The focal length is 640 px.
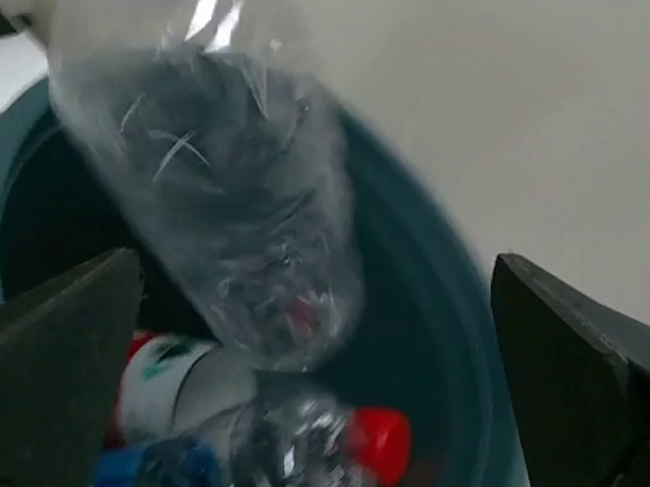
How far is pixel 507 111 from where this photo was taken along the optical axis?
1.488 feet

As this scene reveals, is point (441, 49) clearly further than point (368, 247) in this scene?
Yes

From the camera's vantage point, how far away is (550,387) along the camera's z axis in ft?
0.358

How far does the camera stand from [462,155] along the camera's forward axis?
19.05 inches

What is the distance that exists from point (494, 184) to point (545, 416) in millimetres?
390

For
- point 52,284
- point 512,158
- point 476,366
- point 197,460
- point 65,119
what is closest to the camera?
point 52,284

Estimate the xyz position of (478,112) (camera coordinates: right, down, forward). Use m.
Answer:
(0.113, -0.097, 0.463)

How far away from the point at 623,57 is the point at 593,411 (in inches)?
15.03

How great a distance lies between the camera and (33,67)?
1.717 feet

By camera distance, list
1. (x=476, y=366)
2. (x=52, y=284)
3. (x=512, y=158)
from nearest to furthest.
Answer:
(x=52, y=284)
(x=476, y=366)
(x=512, y=158)

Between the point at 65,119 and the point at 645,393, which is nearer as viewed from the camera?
the point at 645,393

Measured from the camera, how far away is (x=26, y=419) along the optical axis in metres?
0.101

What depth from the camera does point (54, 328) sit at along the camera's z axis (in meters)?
0.109

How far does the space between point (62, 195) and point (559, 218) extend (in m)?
0.361

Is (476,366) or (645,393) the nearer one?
(645,393)

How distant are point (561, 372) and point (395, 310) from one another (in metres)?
0.212

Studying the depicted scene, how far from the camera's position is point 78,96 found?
19.5 cm

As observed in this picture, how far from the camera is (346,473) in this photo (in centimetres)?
24.9

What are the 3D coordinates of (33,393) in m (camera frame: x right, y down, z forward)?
(-0.046, 0.024, 0.103)

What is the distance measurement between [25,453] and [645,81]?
1.391 feet

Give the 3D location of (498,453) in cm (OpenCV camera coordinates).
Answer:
(7.0, 8.4, 26.1)

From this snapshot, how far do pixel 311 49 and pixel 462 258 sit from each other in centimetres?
25.9

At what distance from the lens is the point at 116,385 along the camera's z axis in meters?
0.141
